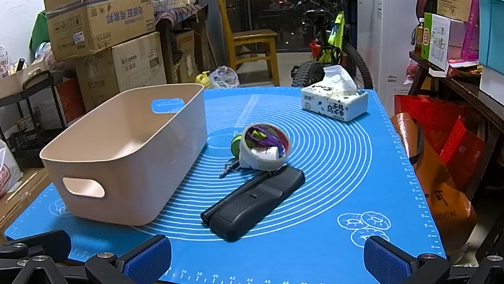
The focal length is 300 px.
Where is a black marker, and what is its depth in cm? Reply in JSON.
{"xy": [238, 191], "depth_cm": 42.7}
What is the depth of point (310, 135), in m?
0.596
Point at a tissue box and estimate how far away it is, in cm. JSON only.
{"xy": [334, 100], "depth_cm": 63.2}
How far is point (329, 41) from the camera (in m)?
1.223
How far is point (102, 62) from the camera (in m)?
1.052
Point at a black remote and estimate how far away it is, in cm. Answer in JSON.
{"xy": [257, 204], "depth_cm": 39.7}
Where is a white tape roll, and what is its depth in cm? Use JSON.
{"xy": [266, 147], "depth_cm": 48.4}
